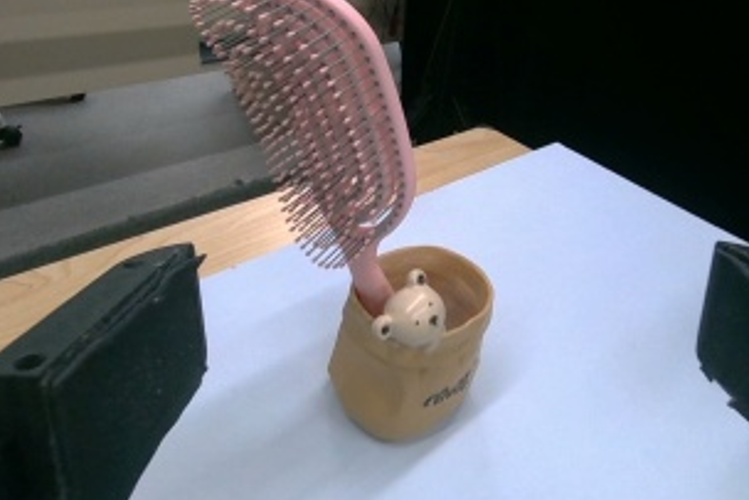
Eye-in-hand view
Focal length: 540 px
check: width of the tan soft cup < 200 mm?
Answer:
yes
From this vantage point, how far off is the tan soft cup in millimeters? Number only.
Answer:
255
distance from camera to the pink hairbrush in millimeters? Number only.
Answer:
201
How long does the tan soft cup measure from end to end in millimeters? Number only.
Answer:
108
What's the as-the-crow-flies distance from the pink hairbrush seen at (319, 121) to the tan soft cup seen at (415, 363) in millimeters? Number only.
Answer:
124
